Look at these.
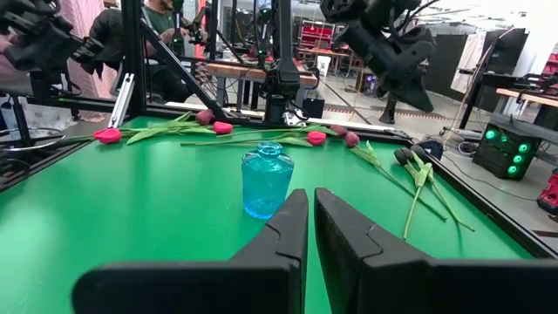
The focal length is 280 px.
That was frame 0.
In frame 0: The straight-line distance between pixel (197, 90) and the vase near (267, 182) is 18.7 inches.
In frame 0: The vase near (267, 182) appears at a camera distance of 14.2 inches.
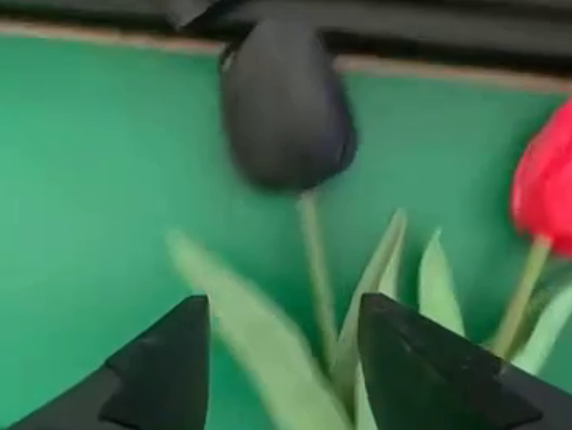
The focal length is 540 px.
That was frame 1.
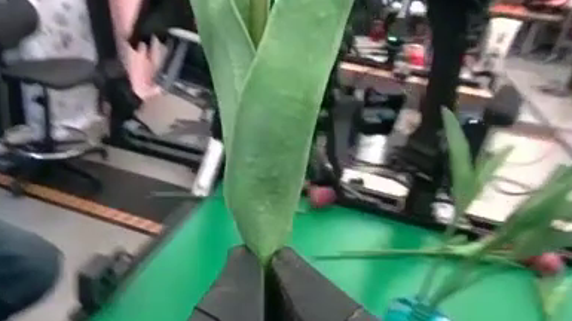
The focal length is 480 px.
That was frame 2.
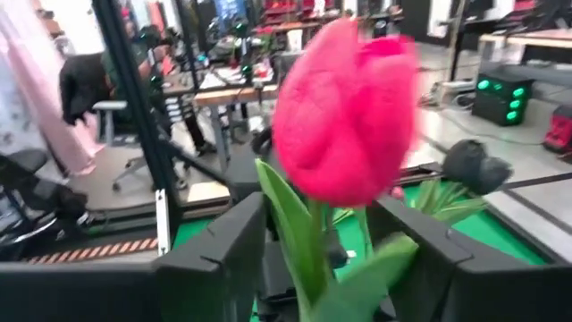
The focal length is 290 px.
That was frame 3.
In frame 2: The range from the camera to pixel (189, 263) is 25.9 inches.
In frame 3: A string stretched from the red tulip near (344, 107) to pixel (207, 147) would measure 113.6 inches.
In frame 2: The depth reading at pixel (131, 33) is 115.6 inches.
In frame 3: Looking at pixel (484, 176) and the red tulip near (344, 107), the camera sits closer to the red tulip near (344, 107).
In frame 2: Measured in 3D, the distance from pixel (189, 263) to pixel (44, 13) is 106.3 inches.
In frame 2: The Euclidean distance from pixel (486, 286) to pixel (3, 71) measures 94.2 inches.
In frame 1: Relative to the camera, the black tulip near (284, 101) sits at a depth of 5.6 inches.
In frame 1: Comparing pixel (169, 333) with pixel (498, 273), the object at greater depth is pixel (498, 273).
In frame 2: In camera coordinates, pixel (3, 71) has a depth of 89.8 inches.
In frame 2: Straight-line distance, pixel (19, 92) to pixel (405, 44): 83.4 inches.
